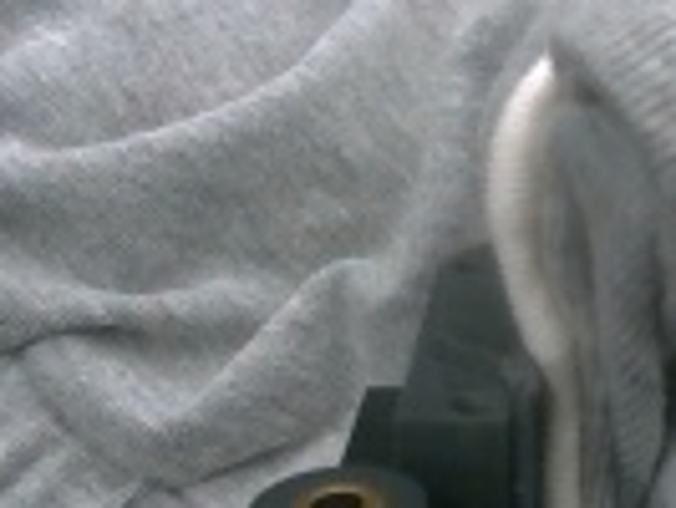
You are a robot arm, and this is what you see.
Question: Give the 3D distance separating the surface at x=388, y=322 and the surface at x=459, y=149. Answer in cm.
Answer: around 1.9 centimeters

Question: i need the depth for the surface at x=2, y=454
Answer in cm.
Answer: around 11.0 centimeters

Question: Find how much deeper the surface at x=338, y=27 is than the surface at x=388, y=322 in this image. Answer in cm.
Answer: around 2.7 centimeters

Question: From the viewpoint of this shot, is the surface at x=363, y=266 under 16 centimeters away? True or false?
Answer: true

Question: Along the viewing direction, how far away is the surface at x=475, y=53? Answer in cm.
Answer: around 11.5 centimeters

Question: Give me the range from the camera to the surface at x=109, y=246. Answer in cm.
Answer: around 12.2 centimeters

